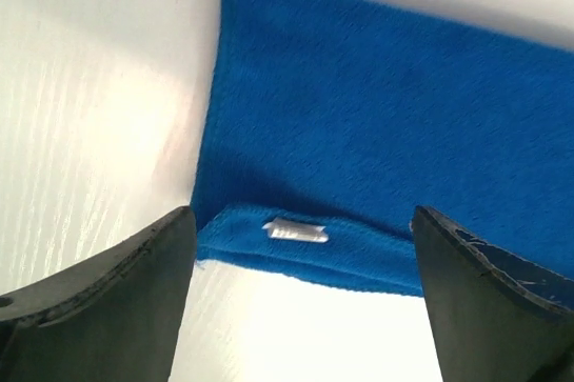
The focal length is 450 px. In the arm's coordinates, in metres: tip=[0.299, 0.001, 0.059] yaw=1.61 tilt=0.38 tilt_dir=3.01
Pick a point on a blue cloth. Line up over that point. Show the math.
Blue cloth: at (389, 109)
Going straight down, the gripper lands at: (297, 151)
Gap right in the picture ≈ 0.037 m
Gap up in the picture ≈ 0.018 m
Picture right, in the arm's axes = (cos(yaw), sin(yaw)) = (cos(1.61), sin(1.61)) = (-0.039, 0.999)
Picture up, in the arm's axes = (-sin(yaw), cos(yaw)) = (-0.999, -0.039)
Move = gap right × picture right + gap up × picture up = 0.037 × (-0.039, 0.999) + 0.018 × (-0.999, -0.039) = (-0.019, 0.036) m
Goal = tip + move = (0.299, 0.001) + (-0.019, 0.036) = (0.280, 0.037) m
Distance to move = √((-0.019)² + 0.036²) = 0.041 m
Lined up to begin with (within 0.02 m)? 0.041 ≥ 0.02, so no
